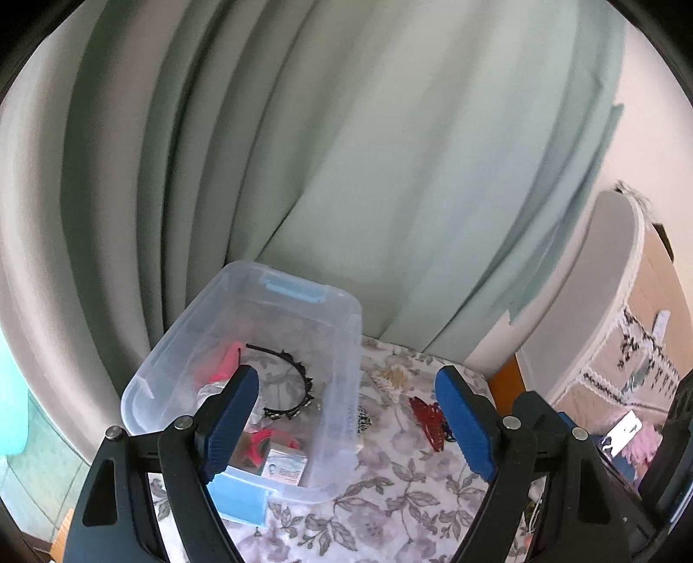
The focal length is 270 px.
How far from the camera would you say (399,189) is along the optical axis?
0.367 m

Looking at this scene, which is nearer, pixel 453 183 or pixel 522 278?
pixel 453 183

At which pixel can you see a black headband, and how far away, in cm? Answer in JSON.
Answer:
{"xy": [295, 381], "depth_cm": 43.7}

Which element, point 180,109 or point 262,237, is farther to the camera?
point 262,237

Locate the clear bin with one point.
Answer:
(347, 329)

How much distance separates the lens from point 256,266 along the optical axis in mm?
389

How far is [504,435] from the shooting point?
0.064 m

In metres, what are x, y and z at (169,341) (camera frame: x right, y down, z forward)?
(-0.179, 0.044, 0.228)

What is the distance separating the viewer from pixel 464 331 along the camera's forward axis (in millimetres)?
536

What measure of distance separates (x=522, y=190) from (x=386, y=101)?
0.251 m

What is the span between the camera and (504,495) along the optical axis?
4.3cm

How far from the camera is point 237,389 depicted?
8.8 cm

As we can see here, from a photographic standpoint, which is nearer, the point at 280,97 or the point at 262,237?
the point at 280,97

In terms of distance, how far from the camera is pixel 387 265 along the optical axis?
0.462m

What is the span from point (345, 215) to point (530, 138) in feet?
1.075

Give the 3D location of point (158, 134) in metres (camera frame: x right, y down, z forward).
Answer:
(-0.189, -0.167, 0.183)

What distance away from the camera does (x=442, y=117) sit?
0.295m

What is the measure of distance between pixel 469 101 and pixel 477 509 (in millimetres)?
640

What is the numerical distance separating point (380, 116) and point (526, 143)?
9.12 inches
